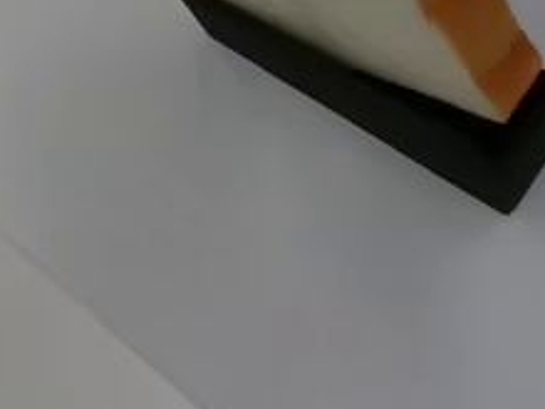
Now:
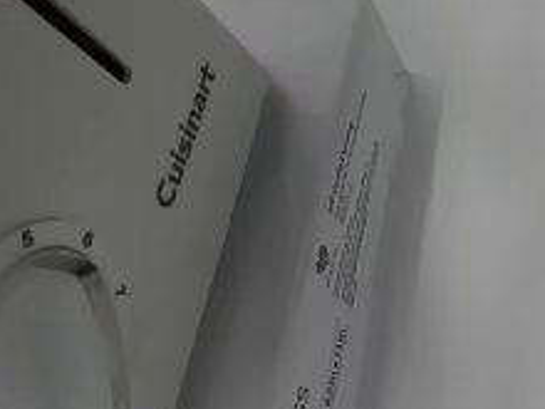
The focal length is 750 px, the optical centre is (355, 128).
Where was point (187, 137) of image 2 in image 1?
out of view
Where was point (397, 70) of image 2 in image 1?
out of view
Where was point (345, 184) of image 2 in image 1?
out of view
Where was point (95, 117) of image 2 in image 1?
out of view
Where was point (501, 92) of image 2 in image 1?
out of view
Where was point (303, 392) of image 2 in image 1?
out of view
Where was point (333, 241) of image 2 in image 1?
out of view
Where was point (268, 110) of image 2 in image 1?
out of view
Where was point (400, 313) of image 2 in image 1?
out of view
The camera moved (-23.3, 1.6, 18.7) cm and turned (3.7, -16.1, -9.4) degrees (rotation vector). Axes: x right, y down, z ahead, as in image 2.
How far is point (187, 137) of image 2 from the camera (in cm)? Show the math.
Match in image 1: out of view, so can't triangulate
Depth by eye ≈ 21.2 cm
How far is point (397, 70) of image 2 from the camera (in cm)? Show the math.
Match in image 1: out of view, so can't triangulate
Depth by eye ≈ 29.6 cm
